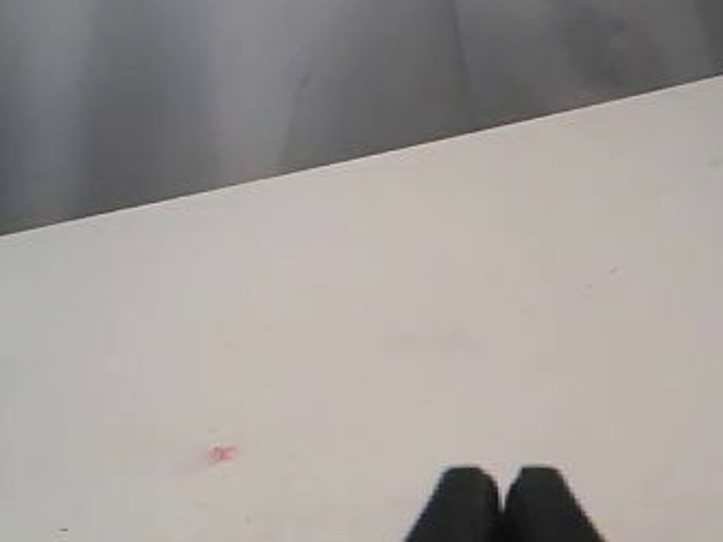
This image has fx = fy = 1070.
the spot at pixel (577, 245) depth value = 52.8 centimeters
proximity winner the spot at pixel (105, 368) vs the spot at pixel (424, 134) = the spot at pixel (105, 368)
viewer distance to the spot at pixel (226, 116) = 86.2 centimeters
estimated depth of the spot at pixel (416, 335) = 50.7 centimeters
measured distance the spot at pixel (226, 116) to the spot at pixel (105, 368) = 33.5 centimeters
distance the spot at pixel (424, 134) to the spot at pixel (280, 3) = 14.2 centimeters
